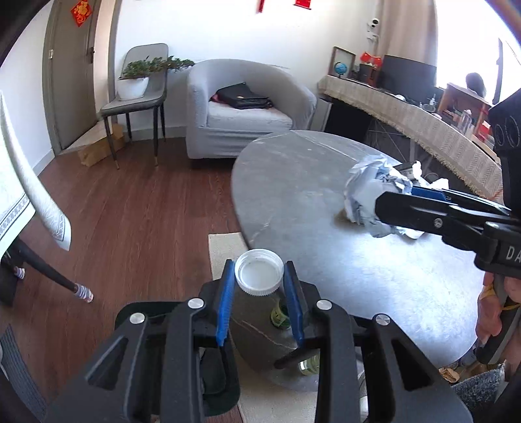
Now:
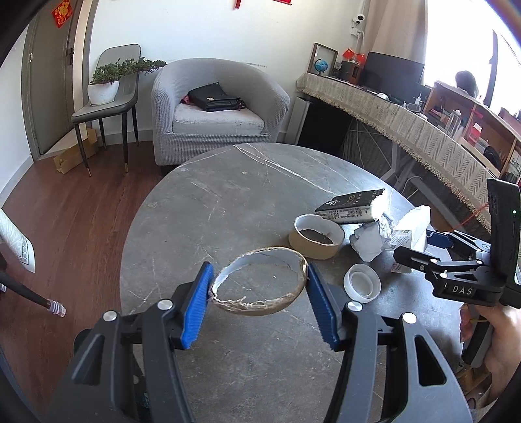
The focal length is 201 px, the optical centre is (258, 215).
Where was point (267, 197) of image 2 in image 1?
[332, 167]
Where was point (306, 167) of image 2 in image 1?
[351, 151]
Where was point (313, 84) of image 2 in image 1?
[334, 86]
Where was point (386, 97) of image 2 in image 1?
[403, 98]
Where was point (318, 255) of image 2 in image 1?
hidden
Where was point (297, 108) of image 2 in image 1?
[319, 109]
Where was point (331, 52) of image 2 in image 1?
[349, 55]
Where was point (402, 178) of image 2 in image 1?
hidden
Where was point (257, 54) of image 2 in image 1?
[281, 57]
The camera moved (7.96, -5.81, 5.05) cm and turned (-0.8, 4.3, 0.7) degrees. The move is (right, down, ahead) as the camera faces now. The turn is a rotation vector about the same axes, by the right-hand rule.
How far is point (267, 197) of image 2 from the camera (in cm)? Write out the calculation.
In image 1: (332, 167)
Lens distortion: too large to triangulate
Estimated depth ≈ 24.3 cm
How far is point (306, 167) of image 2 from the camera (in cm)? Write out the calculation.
In image 1: (351, 151)
Lens distortion: too large to triangulate
Estimated depth ≈ 32.7 cm
